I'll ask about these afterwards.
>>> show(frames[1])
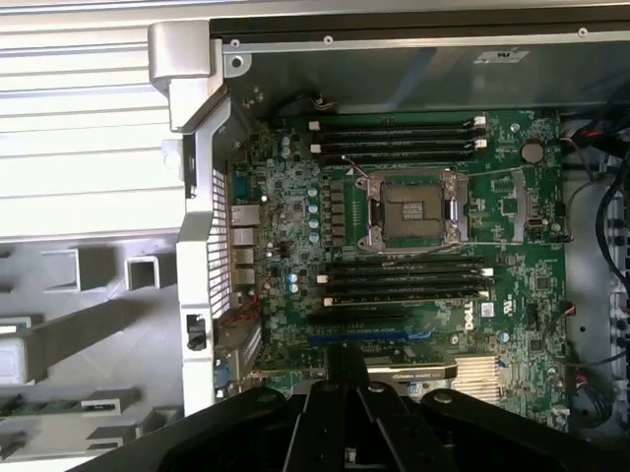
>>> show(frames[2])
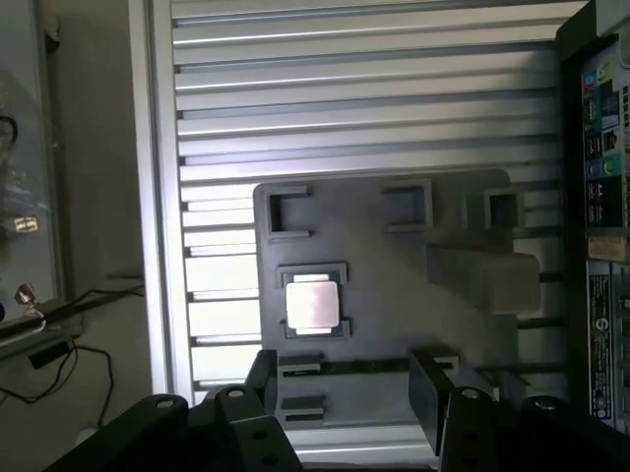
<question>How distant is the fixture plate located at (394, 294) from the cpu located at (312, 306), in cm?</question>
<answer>About 7.0 centimetres</answer>
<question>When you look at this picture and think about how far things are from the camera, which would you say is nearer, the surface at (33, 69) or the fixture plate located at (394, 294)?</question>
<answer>The fixture plate located at (394, 294)</answer>
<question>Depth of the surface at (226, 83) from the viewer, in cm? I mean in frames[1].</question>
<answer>About 21.4 centimetres</answer>
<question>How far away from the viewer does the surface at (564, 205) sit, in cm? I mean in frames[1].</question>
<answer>About 36.1 centimetres</answer>
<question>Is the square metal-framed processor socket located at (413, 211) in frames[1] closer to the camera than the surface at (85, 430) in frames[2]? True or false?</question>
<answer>True</answer>
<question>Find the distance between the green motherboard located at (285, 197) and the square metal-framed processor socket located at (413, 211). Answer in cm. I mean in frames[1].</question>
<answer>About 11.8 centimetres</answer>
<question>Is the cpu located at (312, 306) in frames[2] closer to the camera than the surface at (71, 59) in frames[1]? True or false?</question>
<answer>True</answer>
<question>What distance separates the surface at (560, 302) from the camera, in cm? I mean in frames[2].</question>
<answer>About 32.8 centimetres</answer>
